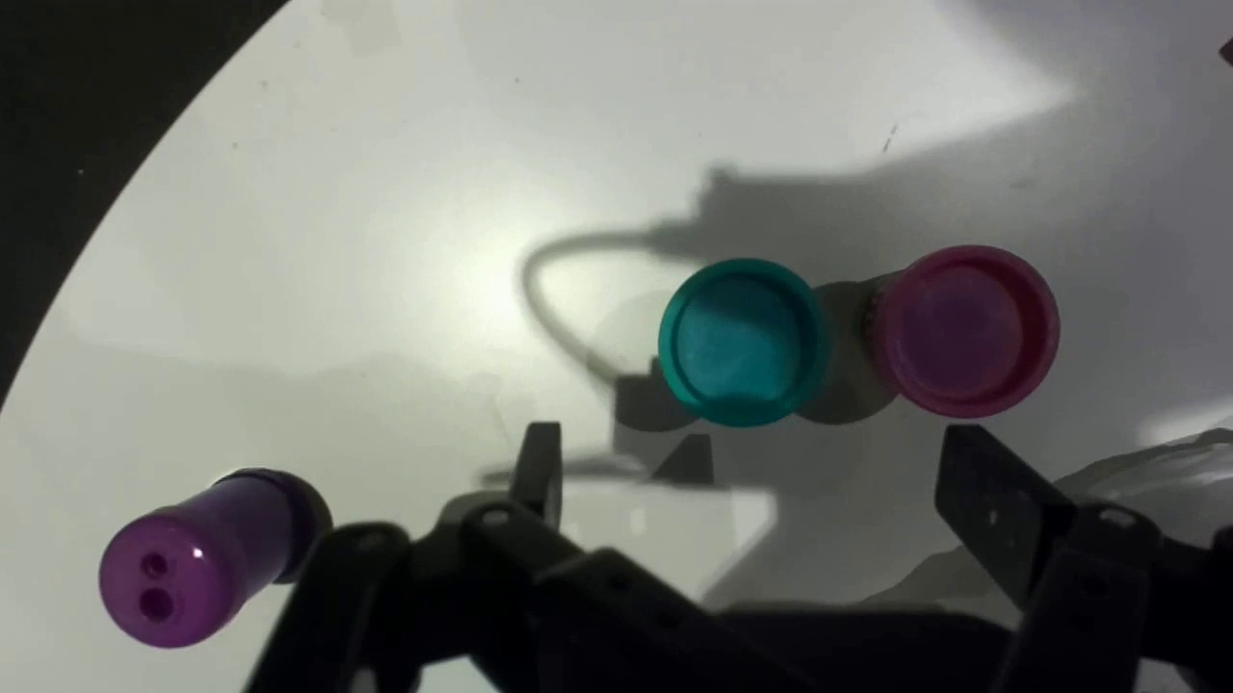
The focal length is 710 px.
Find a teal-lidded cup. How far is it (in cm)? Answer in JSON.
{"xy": [745, 342], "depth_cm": 21.5}
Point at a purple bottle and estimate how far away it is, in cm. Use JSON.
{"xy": [189, 567], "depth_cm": 22.7}
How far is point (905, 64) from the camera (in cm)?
25.0
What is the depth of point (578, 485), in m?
0.278
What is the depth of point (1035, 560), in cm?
12.5
